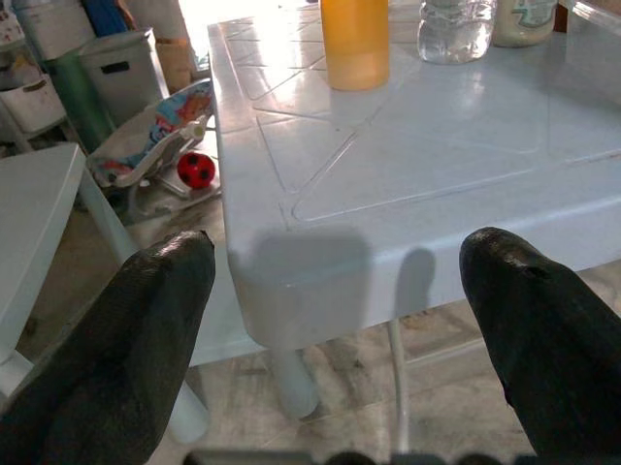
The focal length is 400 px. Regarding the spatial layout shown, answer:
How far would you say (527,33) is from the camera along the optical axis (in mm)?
360

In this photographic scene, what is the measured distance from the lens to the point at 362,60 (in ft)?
1.00

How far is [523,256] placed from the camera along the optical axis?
8.0 cm

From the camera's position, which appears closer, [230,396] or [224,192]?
[224,192]

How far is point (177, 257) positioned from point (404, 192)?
0.13 m

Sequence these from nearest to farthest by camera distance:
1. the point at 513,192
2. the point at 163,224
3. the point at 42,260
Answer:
the point at 513,192 → the point at 42,260 → the point at 163,224

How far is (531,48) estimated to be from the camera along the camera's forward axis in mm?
352

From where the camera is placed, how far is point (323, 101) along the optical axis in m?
0.30

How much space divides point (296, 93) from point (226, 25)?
0.40m

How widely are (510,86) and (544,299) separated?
0.27 metres

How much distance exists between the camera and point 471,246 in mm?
98

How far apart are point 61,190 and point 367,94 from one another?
0.78 m

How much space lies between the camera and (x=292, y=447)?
78.6 cm

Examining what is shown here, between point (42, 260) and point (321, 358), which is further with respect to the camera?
point (321, 358)

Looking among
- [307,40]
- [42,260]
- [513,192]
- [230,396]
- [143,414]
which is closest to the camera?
[143,414]

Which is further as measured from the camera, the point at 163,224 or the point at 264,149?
the point at 163,224

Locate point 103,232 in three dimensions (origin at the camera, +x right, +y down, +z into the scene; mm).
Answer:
(-597, 6, 1100)

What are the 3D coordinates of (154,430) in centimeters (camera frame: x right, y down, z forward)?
(-2.9, 3.7, 7.1)

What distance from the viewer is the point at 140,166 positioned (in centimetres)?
130.1

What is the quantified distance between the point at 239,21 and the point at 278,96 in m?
0.43

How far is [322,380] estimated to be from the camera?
0.88 meters

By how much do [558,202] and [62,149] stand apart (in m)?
1.13

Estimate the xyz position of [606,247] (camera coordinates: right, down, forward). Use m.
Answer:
(0.129, 0.007, 0.171)
